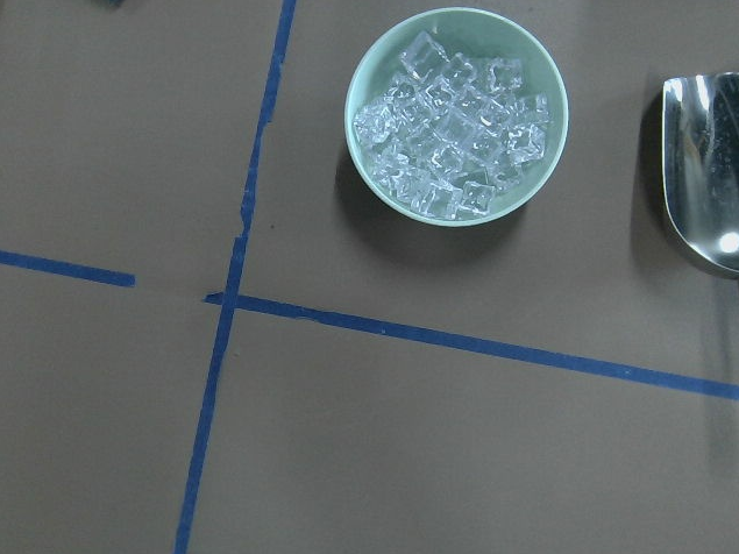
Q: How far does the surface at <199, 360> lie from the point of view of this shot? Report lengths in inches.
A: 15.3
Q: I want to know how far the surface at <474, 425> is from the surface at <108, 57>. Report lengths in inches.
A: 15.0
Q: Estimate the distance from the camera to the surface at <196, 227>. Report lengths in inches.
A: 15.5
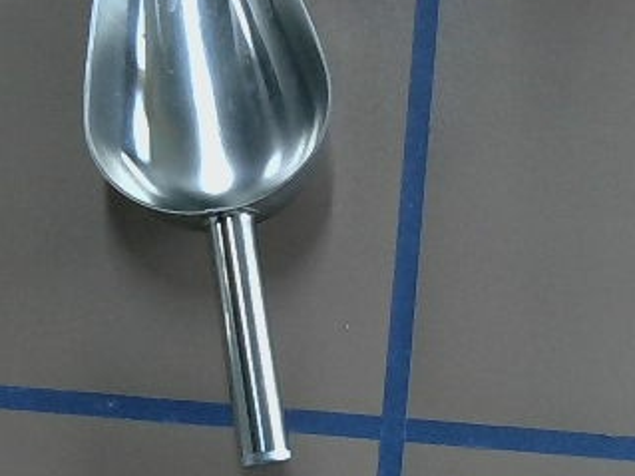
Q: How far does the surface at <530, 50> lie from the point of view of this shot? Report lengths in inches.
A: 15.9
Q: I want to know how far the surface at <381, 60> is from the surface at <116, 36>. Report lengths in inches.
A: 4.4
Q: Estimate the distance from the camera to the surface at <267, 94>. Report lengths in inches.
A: 15.1
